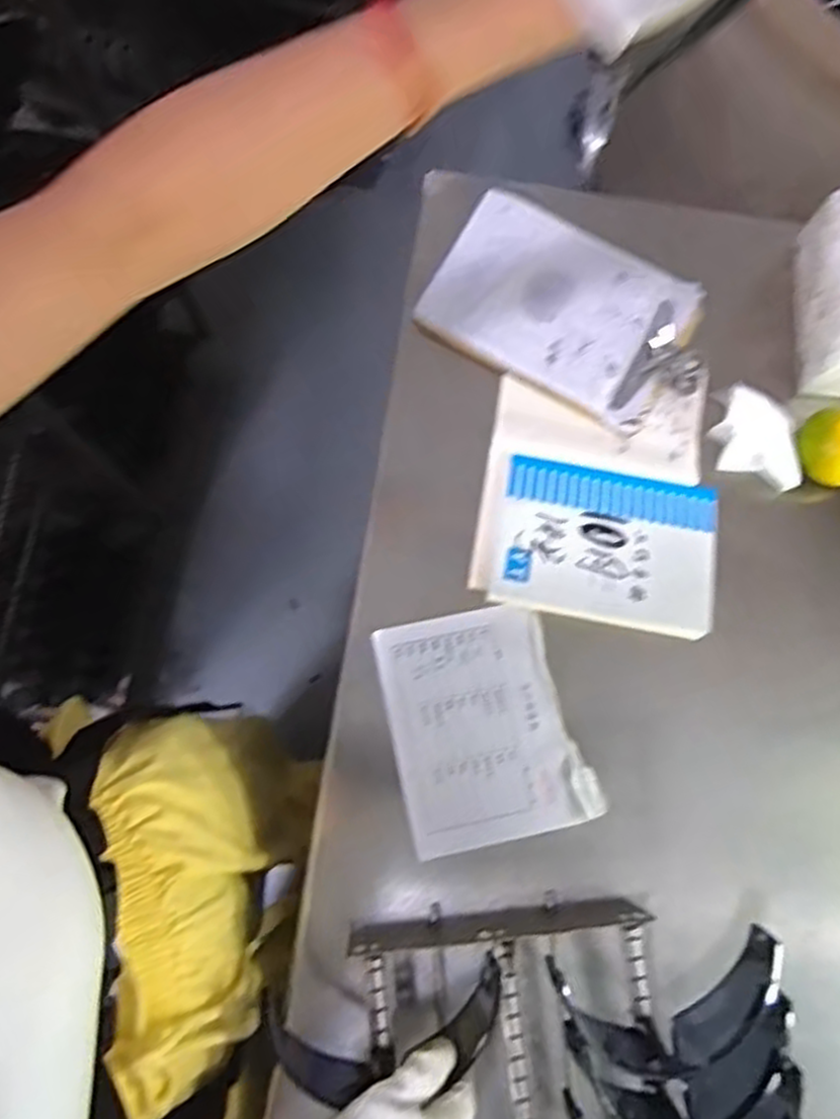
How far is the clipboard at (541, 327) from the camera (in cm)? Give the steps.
Opposite edges: (447, 252), (693, 383)
True size ~ 24.1 cm
Apparent size = sqrt((693 - 447)**2 + (383 - 252)**2) = 279 px
Focal length ~ 790 px
Distance = focal length * true size / apparent size = 790 * 24.1 / 279 = 68.2 cm
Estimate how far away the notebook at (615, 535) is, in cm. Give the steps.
Opposite edges: (495, 522), (715, 563)
True size ~ 17.9 cm
Apparent size = sqrt((715 - 495)**2 + (563 - 522)**2) = 224 px
Distance = focal length * true size / apparent size = 790 * 17.9 / 224 = 63.1 cm
